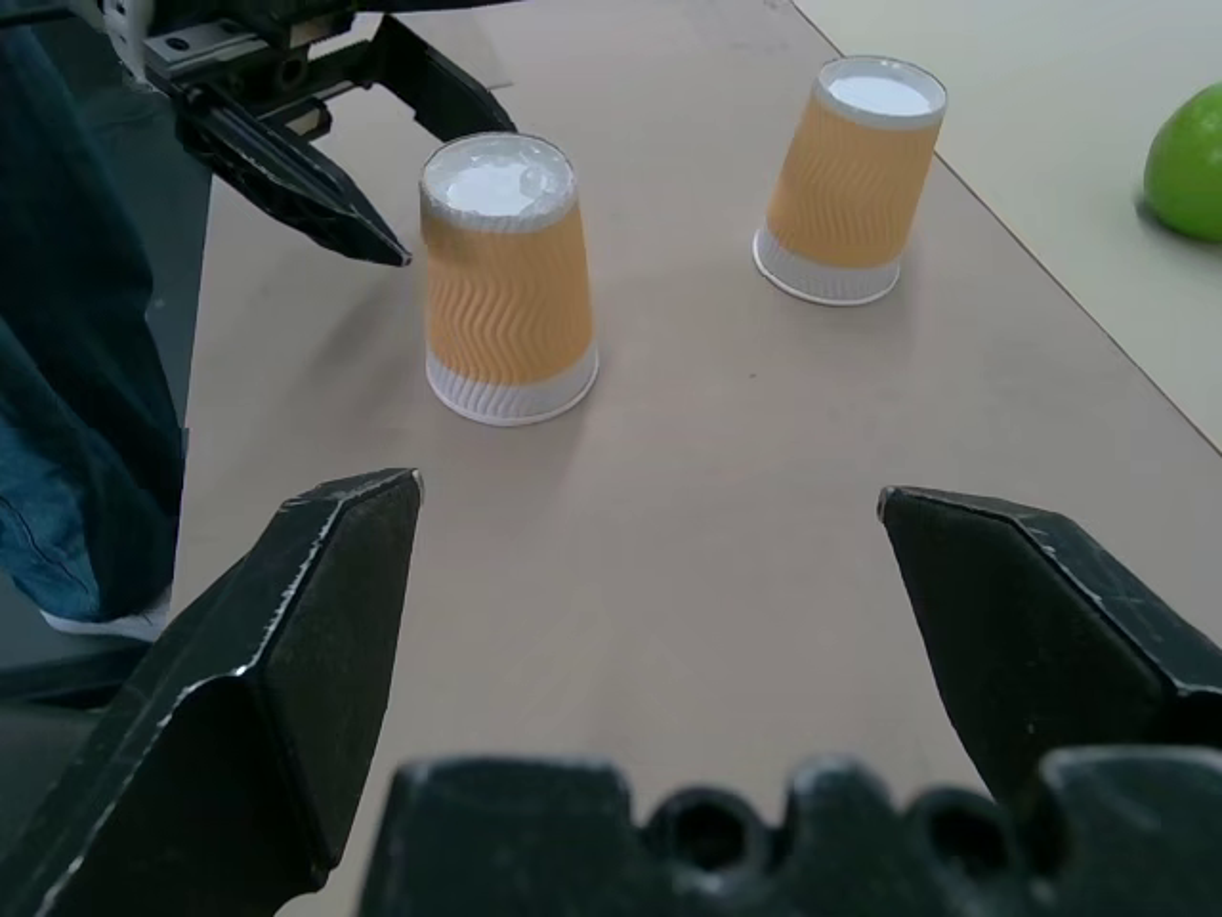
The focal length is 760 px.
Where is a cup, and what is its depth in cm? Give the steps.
Location: (833, 234)
Endpoints: (785, 160), (917, 199)
Apparent size = sqrt((917 - 785)^2 + (199 - 160)^2) = 138 px
True size ≈ 5.8 cm
Depth = focal length * true size / apparent size = 760 * 5.8 / 138 = 31.9 cm
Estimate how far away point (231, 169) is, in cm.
23.4
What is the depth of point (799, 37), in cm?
54.8
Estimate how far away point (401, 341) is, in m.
0.339
